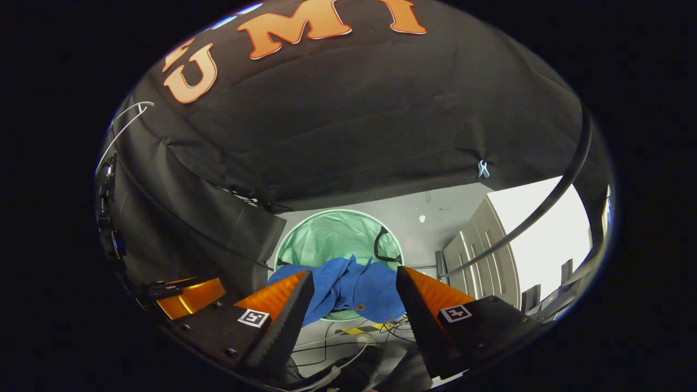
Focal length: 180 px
Q1. How far away from the viewer does point [266, 237] sit? Use a full sentence.
A1. In camera coordinates, point [266, 237] has a depth of 1079 mm.

Q2. Could you estimate how much farther point [404, 139] is from the camera than point [285, 117]? Use a full sentence.
A2. The depth of point [404, 139] exceeds that of point [285, 117] by 183 mm.

Q3. Point [304, 154] or point [340, 214], which one's closer? Use a full sentence.
A3. Of point [340, 214] and point [304, 154], the shallower in depth is point [340, 214].

